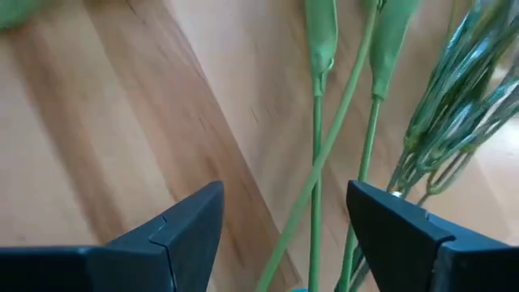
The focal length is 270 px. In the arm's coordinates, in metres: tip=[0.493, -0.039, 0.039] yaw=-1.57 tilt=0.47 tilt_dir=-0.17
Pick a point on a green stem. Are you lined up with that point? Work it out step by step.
Green stem: pixel (298, 208)
Going straight down, the gripper lands at: (275, 186)
Gap right in the picture ~ 0.014 m
Gap up in the picture ~ -0.012 m
Picture right, in the arm's axes = (cos(yaw), sin(yaw)) = (cos(-1.57), sin(-1.57)) = (0.001, -1.000)
Picture up, in the arm's axes = (-sin(yaw), cos(yaw)) = (1.000, 0.001)
Move = gap right * picture right + gap up * picture up = 0.014 * (0.001, -1.000) + (-0.012) * (1.000, 0.001) = (-0.012, -0.014) m
Target = tip + move = (0.493, -0.039) + (-0.012, -0.014) = (0.481, -0.053) m
Distance to move = sqrt((-0.012)**2 + (-0.014)**2) = 0.018 m
Lined up (within 0.02 m)? 0.018 < 0.02, so yes
